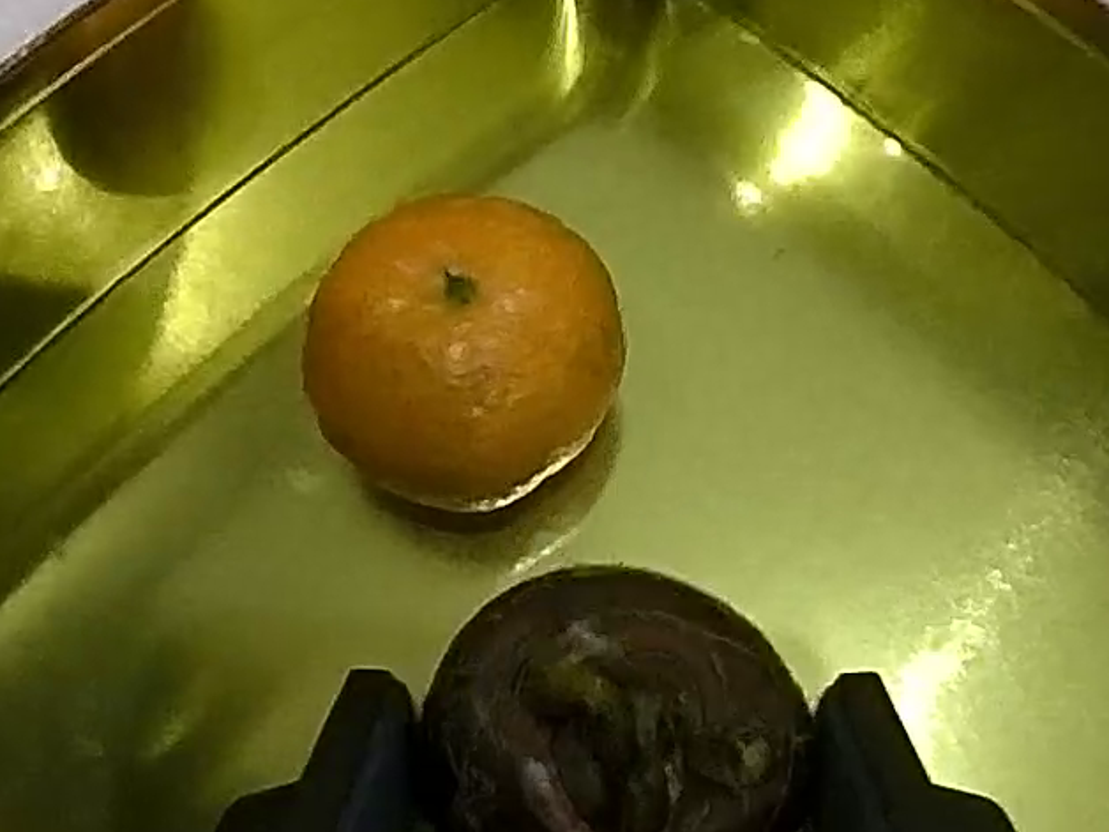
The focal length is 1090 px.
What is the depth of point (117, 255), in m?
0.144
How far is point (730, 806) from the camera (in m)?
0.101
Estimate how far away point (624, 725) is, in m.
0.101
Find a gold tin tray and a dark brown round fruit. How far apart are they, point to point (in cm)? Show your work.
Gold tin tray: pixel (1025, 393), depth ≈ 14.4 cm
Dark brown round fruit: pixel (613, 735), depth ≈ 10.1 cm
Difference in the image plane ≈ 6.7 cm
Depth difference = 14.4 - 10.1 = 4.3 cm
Distance = √(difference in the image plane² + depth difference²) = √(6.7² + 4.3²) = 8.0 cm
